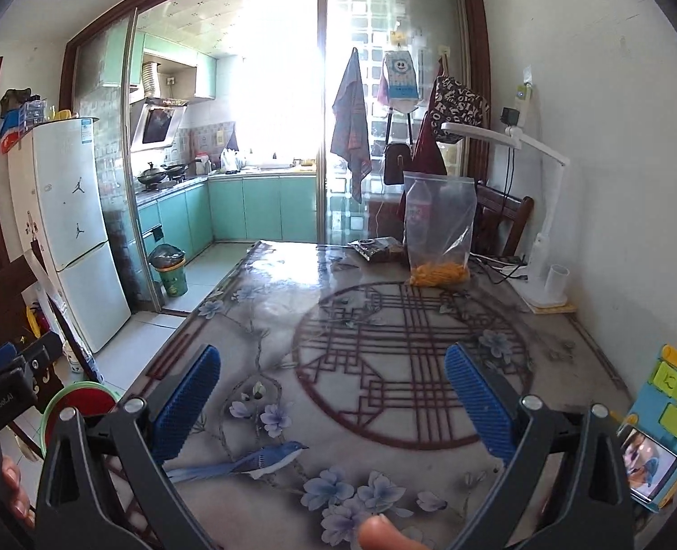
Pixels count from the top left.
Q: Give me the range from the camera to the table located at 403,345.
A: Roughly 45.9 cm from the viewpoint.
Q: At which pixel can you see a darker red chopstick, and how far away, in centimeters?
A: This image doesn't seem to have a darker red chopstick in it.
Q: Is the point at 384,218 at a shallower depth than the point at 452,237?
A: no
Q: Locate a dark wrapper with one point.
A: 376,248
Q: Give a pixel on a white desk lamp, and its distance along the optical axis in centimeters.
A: 543,237, 59.5 cm
